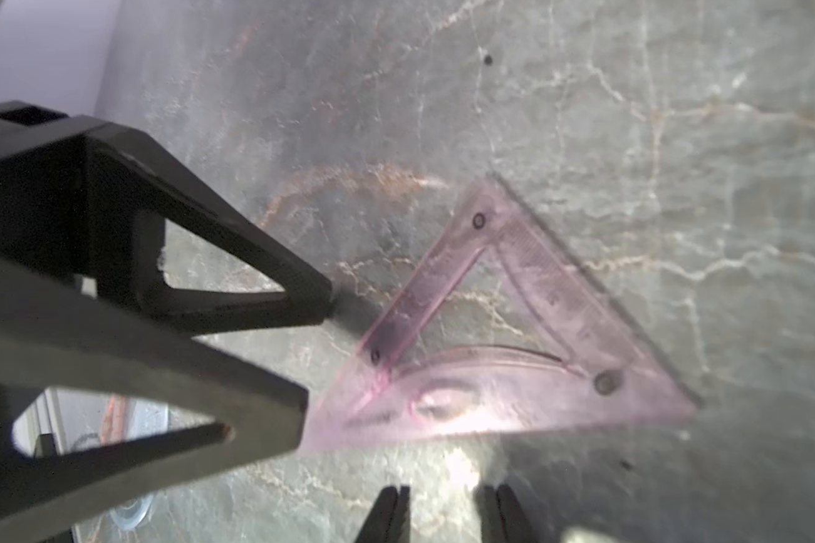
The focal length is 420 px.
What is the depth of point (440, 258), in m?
0.12
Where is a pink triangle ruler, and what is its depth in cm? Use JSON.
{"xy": [475, 389], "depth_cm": 11.0}
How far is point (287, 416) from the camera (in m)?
0.09
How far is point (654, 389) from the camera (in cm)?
8.4
